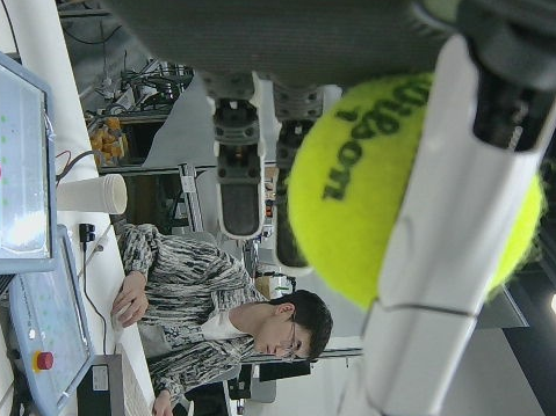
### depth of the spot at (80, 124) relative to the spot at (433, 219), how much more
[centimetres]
Approximately 111.0 cm.

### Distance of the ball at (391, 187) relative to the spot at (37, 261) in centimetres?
I'd say 78.2 cm.

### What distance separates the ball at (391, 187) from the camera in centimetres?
Around 11.5 cm.

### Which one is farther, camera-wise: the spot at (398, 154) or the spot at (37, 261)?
The farther one is the spot at (37, 261).

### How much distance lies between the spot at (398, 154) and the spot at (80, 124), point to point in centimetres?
~119.8 cm

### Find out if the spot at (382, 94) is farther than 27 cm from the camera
No.

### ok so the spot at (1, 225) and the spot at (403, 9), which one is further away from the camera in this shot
The spot at (1, 225), by depth.

